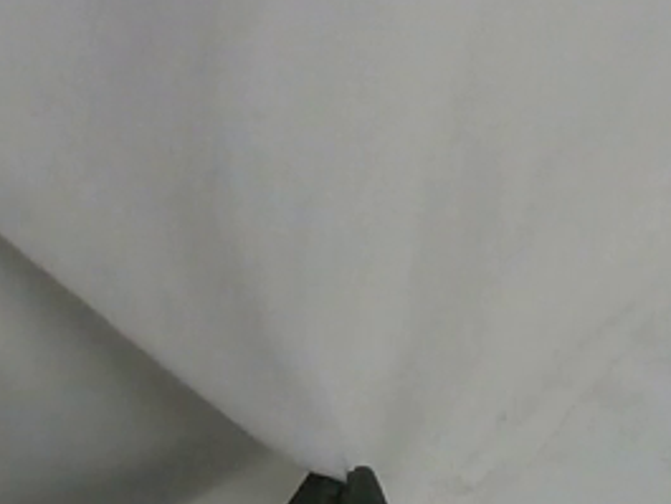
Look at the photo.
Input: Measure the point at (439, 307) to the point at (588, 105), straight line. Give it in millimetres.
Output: 43
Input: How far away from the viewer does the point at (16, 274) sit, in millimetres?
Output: 133
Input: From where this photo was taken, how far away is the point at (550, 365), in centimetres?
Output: 18.5
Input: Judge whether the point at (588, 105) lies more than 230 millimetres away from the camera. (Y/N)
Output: N.
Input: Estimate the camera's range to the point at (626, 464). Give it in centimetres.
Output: 20.3
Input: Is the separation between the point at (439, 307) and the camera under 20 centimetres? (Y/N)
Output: Y.
